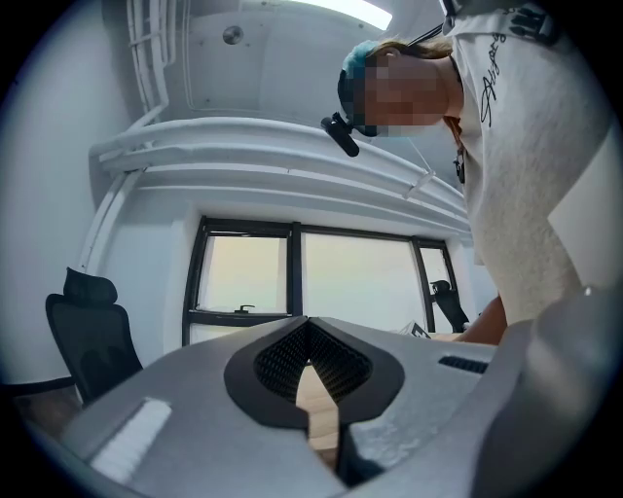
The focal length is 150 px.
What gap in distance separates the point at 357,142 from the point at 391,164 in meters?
0.35

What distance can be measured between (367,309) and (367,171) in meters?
1.32

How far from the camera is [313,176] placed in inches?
48.42

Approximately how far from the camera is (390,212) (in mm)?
1531

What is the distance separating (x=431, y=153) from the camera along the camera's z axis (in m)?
2.00

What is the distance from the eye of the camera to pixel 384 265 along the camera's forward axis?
1640 mm

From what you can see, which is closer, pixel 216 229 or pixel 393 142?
pixel 216 229

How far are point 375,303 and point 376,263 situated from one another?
46.5cm

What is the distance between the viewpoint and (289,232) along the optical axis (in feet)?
4.69

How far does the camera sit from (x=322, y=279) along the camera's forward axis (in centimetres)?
141.0

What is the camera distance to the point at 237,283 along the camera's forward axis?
1.20 meters

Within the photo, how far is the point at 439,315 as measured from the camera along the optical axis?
4.895ft

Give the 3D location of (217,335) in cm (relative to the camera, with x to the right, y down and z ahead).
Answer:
(-75.8, 74.0, 98.5)

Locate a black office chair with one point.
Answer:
[88,332]

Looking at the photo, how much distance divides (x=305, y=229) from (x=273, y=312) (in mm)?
864

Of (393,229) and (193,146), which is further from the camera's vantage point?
(393,229)

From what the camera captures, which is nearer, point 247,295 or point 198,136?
point 198,136

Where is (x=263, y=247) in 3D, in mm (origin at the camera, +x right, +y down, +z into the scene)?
(-445, 22, 1373)
